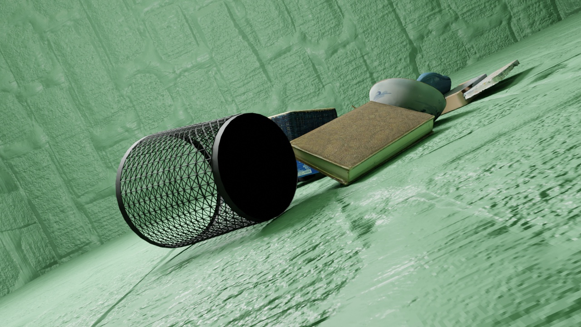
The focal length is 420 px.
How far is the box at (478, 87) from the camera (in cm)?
92.4
